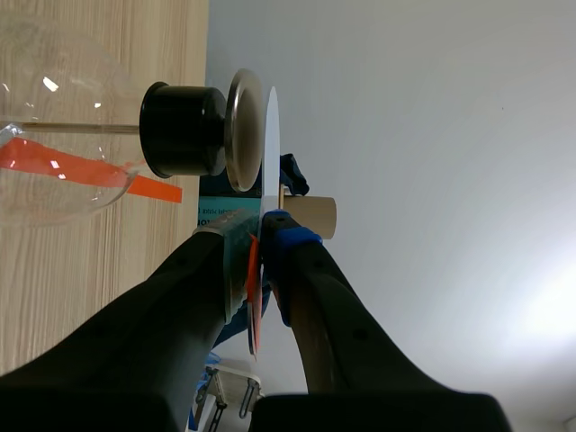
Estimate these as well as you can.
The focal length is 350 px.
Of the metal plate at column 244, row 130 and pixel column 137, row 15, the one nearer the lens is the metal plate at column 244, row 130.
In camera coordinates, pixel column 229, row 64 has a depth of 98.3 cm.
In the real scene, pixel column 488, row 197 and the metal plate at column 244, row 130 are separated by 119.0 cm, point to point.
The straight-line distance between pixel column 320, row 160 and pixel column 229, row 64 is 39.0 cm.
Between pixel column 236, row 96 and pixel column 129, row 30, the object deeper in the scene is pixel column 129, row 30.
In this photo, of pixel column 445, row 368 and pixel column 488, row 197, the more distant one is pixel column 445, row 368.
